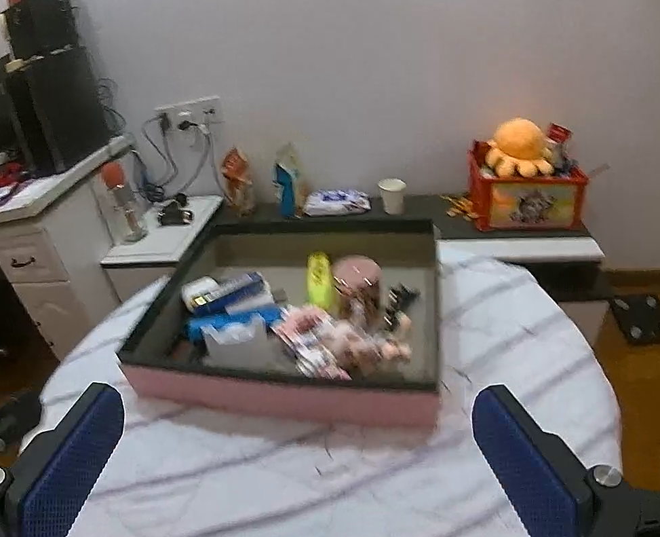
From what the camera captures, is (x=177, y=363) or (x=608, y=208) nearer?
(x=177, y=363)

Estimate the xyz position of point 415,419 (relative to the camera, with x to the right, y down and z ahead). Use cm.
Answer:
(6.8, 11.7, 30.6)

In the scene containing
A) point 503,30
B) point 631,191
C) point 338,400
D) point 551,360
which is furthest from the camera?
point 631,191

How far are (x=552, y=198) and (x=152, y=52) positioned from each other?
4.252 feet

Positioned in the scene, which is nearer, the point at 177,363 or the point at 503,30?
the point at 177,363

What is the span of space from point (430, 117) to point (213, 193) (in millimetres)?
777

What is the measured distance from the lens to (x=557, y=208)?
103.8cm

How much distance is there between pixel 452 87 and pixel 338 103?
0.35 metres

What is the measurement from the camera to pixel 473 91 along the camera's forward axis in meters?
1.12

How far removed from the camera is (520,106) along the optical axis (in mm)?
1117

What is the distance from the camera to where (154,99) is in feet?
4.09

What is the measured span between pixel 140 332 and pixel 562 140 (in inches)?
48.26

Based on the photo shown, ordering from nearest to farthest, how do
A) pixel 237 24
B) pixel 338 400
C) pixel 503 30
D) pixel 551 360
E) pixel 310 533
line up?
pixel 310 533
pixel 338 400
pixel 551 360
pixel 503 30
pixel 237 24

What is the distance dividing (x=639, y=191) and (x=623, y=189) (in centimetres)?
8.0

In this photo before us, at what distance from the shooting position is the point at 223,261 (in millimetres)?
539

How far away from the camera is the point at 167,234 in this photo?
1.24 metres

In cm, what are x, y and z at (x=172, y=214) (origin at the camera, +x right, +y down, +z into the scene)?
(-50.1, -17.5, 126.7)

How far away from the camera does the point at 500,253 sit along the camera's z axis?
1.02m

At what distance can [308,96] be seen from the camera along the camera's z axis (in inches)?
47.15

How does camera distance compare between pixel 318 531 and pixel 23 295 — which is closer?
pixel 318 531

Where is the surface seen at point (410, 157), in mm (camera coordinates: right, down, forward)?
(254, -345, 1268)

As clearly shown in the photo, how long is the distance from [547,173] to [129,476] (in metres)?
1.13

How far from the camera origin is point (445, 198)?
1.29 m
